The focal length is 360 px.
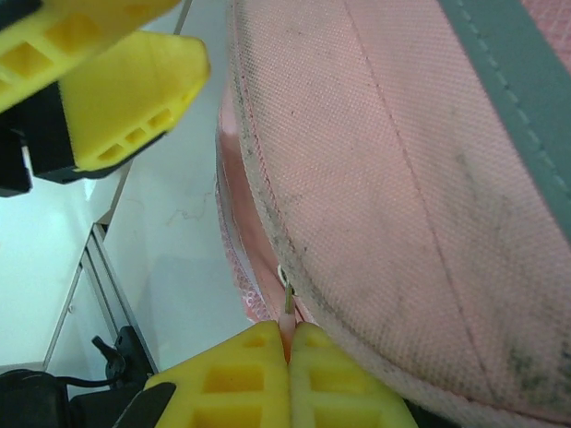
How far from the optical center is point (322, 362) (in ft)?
0.234

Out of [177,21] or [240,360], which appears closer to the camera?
[240,360]

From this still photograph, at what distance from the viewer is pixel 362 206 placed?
7.7cm

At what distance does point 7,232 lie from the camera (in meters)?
0.493

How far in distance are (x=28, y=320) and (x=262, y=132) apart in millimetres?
669

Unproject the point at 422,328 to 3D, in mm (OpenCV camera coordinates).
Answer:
(24, 20, 64)

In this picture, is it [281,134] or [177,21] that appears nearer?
[281,134]

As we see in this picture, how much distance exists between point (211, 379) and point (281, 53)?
77 millimetres

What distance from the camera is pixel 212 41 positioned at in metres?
0.385

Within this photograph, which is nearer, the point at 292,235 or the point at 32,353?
the point at 292,235

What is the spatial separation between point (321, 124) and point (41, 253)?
593 mm

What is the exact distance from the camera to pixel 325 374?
0.070m

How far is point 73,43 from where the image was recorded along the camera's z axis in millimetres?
80

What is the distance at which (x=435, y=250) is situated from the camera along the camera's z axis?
71mm

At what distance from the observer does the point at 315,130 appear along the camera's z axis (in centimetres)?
8.5

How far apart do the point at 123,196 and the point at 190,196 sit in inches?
7.08

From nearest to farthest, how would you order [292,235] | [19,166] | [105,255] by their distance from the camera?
[292,235] → [19,166] → [105,255]

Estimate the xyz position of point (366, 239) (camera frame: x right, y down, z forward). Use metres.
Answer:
(0.017, 0.005, 0.075)

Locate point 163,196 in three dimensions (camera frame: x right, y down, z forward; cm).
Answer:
(-13.7, -1.9, 40.5)

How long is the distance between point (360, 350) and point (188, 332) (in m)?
0.292

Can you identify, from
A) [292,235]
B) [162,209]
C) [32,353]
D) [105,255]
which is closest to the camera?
[292,235]

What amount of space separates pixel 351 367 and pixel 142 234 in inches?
15.83

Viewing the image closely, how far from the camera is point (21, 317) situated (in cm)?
56.9
